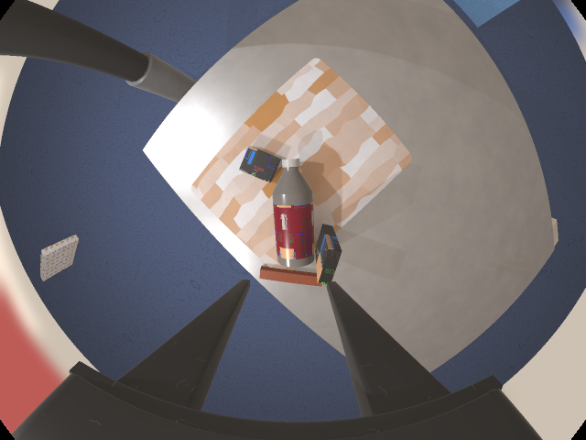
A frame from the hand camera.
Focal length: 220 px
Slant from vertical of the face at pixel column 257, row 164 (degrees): 90
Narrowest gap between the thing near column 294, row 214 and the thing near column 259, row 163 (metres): 0.009
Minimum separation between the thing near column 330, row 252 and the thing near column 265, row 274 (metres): 0.049
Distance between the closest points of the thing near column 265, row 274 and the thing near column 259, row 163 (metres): 0.177
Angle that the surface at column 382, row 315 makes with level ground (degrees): 0
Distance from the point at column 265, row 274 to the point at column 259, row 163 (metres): 0.222
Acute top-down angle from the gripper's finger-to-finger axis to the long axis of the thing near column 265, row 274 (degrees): 6
